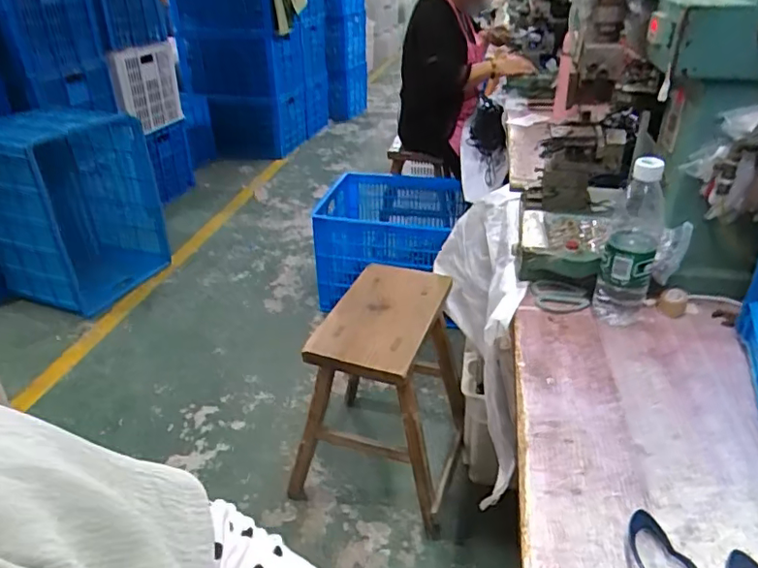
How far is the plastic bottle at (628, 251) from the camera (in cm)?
73.9
